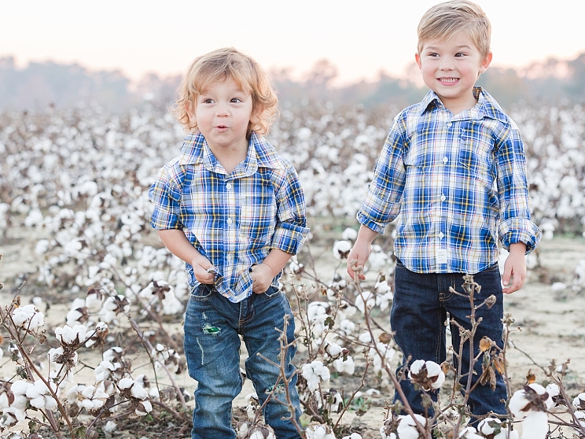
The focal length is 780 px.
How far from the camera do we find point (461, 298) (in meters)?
2.45

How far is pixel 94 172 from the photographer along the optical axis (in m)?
6.44

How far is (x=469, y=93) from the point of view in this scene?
255 centimetres

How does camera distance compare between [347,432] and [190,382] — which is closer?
[347,432]

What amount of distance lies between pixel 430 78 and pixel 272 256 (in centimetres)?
76

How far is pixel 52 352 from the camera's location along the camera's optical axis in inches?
104

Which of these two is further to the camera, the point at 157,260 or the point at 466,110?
the point at 157,260

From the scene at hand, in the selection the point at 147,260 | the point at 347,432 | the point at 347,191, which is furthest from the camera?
the point at 347,191

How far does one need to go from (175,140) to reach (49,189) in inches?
96.8

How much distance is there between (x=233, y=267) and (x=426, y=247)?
2.02 ft

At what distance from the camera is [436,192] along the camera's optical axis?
2506 millimetres

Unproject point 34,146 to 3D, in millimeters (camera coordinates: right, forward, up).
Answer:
(-3365, 10265, 947)

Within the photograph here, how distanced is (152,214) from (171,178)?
13 centimetres

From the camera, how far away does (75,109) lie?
44.2 ft

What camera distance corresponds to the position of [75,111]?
42.4 feet

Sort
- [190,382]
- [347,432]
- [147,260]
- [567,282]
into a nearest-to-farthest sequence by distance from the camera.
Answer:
1. [347,432]
2. [190,382]
3. [147,260]
4. [567,282]

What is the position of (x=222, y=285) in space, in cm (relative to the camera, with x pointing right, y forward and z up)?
(-22, 246, -21)

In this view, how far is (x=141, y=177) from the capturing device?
7.32 metres

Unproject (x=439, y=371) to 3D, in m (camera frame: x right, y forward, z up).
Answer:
(0.35, 1.88, -0.36)

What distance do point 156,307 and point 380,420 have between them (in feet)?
6.10

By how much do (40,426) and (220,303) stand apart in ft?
3.29

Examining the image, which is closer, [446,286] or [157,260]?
[446,286]

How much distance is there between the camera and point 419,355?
2.59m
